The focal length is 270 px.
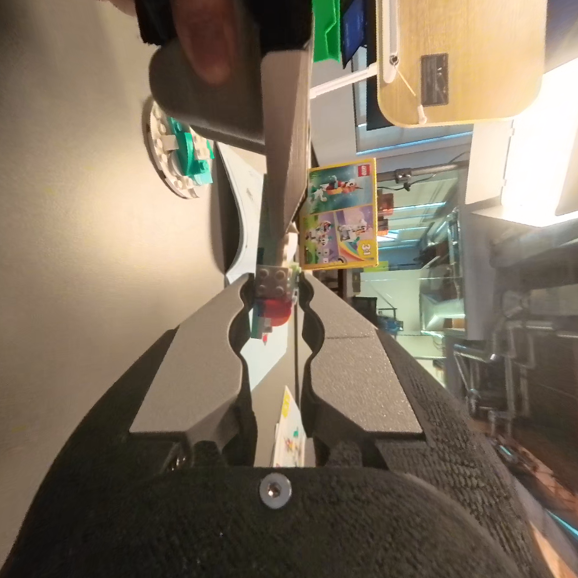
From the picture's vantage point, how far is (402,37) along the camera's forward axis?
420 millimetres

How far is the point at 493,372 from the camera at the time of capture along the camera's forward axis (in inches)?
179.69

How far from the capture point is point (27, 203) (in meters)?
0.10

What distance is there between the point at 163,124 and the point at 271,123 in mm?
111

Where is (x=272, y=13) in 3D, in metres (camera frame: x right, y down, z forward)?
(-0.005, -0.080, 0.083)

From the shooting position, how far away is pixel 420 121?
428mm

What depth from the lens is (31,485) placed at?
0.10 metres

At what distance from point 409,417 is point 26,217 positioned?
145mm

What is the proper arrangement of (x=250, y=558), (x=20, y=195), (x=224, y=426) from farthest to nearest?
(x=20, y=195) > (x=224, y=426) > (x=250, y=558)

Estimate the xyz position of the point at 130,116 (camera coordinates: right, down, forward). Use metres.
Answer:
(-0.088, -0.095, 0.152)

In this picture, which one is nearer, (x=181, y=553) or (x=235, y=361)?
(x=181, y=553)

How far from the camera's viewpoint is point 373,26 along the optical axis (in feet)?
4.64

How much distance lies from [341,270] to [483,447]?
2564mm

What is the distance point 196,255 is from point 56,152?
0.10 metres

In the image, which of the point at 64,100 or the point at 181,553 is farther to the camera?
the point at 64,100

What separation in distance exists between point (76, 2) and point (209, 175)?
101 millimetres

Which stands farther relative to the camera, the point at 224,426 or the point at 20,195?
the point at 20,195

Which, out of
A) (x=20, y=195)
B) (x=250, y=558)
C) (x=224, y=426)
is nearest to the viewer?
(x=250, y=558)

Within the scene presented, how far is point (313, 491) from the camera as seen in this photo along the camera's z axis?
0.160 feet

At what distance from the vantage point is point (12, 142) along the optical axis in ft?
0.32

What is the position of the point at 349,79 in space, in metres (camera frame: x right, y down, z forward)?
(0.097, -0.341, 0.470)

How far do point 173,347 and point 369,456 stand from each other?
63mm

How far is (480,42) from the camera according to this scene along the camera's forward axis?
42.6cm
